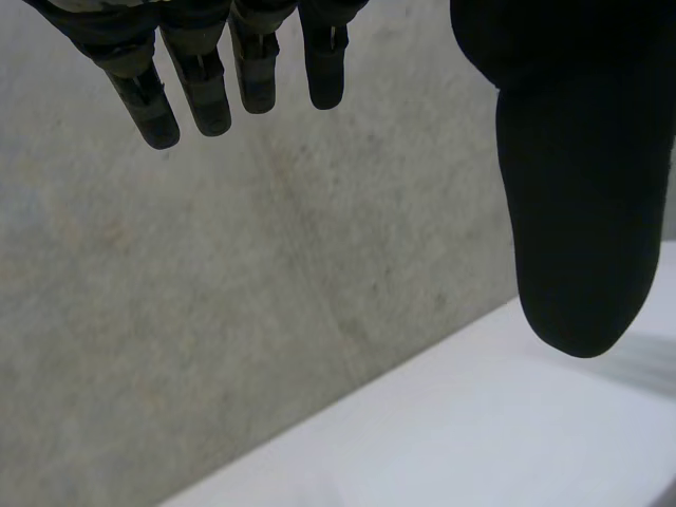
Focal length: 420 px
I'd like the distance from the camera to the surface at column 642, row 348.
52.1 cm
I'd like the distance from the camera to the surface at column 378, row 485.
48.3 cm
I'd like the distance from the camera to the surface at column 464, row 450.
48.0 cm
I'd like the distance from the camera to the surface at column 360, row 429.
61.1 cm
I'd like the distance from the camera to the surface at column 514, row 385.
55.8 cm
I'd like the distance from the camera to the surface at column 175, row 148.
64.1 cm
